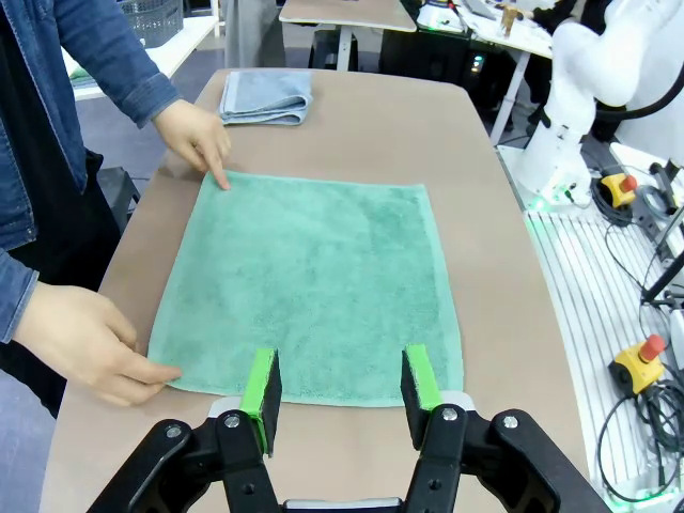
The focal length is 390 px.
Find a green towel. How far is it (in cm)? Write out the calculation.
Pixel: (324, 273)
Endpoints: (168, 281), (451, 299)
Size in pixels = sqrt((451 - 168)**2 + (299 - 281)**2) = 284 px
Actual size ~ 35.0 cm
Distance from the camera = focal length * actual size / size in pixels = 390 * 35.0 / 284 = 48.1 cm
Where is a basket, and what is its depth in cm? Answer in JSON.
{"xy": [155, 20], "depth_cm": 89.3}
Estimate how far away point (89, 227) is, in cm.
46.8
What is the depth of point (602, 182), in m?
0.841
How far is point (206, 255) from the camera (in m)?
0.474
